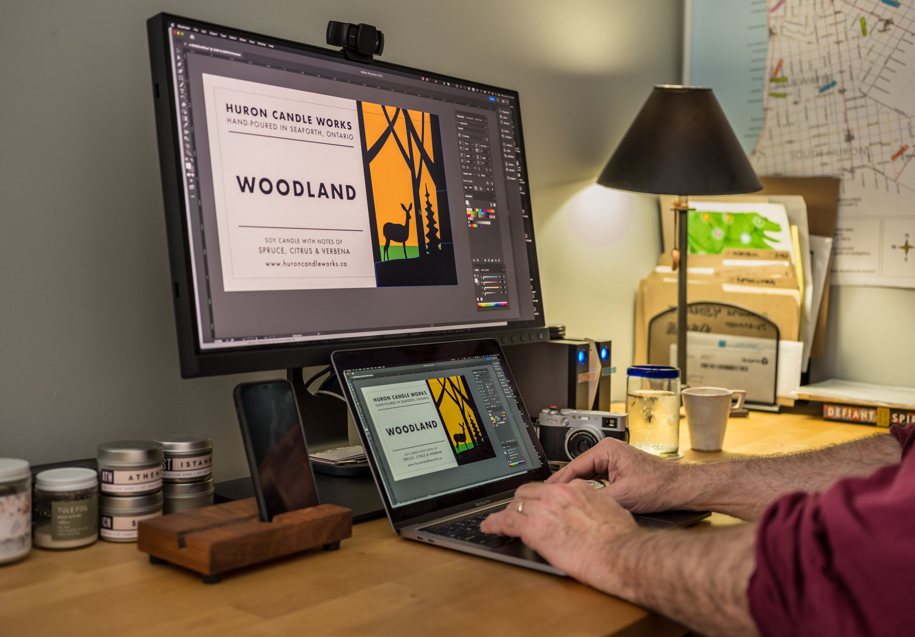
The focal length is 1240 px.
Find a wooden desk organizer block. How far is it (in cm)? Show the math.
Location: (239, 536)
Edges: (138, 544), (350, 525)
Span in pixels = sqrt((350 - 138)^2 + (544 - 525)^2) = 213 px
True span ≈ 21.9 cm
Depth = focal length * true span / span in pixels = 1240 * 21.9 / 213 = 127.5 cm
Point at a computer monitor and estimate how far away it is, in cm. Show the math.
Location: (334, 200)
Edges: (158, 137), (537, 275)
Span in pixels = sqrt((537 - 158)^2 + (275 - 137)^2) = 403 px
True span ≈ 48.0 cm
Depth = focal length * true span / span in pixels = 1240 * 48.0 / 403 = 147.7 cm
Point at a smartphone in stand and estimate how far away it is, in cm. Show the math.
Location: (275, 448)
Edges: (260, 384), (289, 510)
Span in pixels = sqrt((289 - 260)^2 + (510 - 384)^2) = 129 px
True span ≈ 14.0 cm
Depth = focal length * true span / span in pixels = 1240 * 14.0 / 129 = 134.6 cm
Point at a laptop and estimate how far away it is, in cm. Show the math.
Location: (452, 443)
Edges: (334, 352), (559, 572)
Span in pixels = sqrt((559 - 334)^2 + (572 - 352)^2) = 315 px
True span ≈ 37.0 cm
Depth = focal length * true span / span in pixels = 1240 * 37.0 / 315 = 145.7 cm
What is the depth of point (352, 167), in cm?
150.9
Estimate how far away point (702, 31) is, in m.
2.560
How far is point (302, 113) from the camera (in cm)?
146.4
